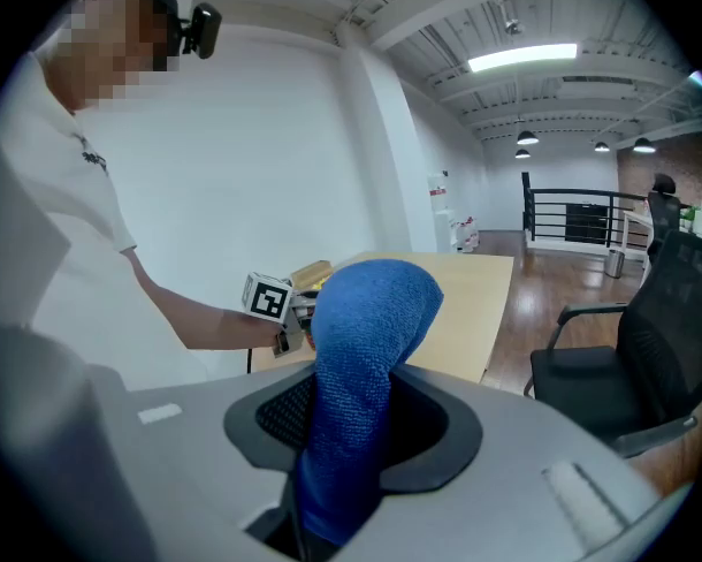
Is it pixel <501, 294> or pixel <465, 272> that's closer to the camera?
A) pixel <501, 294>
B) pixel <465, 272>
A) pixel <501, 294>
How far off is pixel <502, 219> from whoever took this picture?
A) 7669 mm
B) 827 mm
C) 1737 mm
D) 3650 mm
D) 3650 mm
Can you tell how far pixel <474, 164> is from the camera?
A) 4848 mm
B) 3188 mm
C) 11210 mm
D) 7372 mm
B) 3188 mm
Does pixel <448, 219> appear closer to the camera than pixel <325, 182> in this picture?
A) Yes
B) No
B) No
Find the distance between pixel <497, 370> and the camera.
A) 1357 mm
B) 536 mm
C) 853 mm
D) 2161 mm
C) 853 mm
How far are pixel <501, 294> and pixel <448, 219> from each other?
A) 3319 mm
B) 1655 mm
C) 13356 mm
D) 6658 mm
B) 1655 mm
